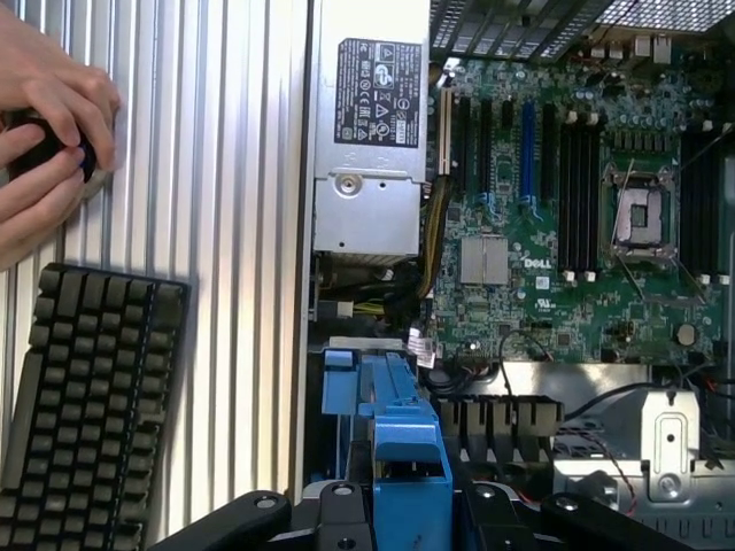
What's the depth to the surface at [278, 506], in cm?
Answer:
9.0 centimeters
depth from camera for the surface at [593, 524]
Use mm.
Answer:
86 millimeters
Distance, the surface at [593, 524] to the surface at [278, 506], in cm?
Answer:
6.1 centimeters
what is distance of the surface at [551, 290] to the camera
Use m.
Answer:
0.421 meters
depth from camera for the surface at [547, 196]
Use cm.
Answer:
41.8 centimeters
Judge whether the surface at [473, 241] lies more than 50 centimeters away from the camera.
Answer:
Nope
